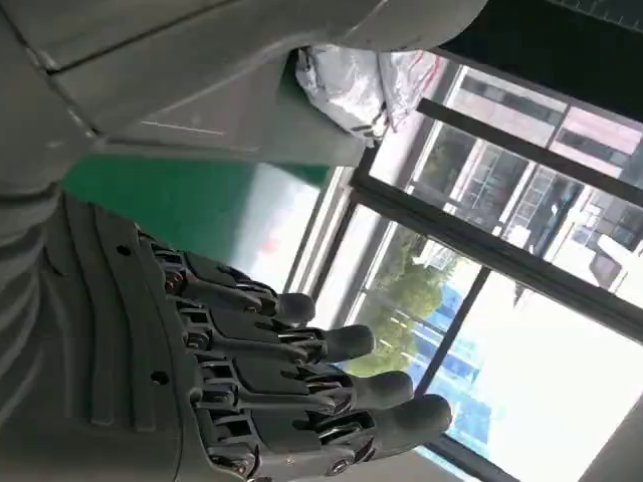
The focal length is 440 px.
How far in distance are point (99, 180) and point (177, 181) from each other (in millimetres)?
93

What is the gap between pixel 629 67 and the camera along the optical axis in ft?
0.899

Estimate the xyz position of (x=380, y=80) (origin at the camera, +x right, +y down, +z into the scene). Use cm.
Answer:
(7.4, -20.1, 54.1)

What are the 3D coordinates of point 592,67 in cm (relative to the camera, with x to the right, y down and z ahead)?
(18.7, -12.0, 28.6)

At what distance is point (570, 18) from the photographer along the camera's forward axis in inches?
11.18

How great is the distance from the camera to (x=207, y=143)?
38.2 cm

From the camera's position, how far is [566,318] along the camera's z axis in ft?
8.079

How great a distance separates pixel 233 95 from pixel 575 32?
0.268 metres

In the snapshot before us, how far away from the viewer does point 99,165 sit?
1.110 ft

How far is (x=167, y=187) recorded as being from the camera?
0.423 m

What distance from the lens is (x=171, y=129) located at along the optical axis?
13.30 inches

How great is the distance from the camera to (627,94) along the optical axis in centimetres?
27.8

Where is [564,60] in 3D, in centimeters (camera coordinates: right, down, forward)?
(17.2, -12.8, 29.5)

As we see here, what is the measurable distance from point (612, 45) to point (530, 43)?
0.173 feet

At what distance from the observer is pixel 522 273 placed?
100.48 inches
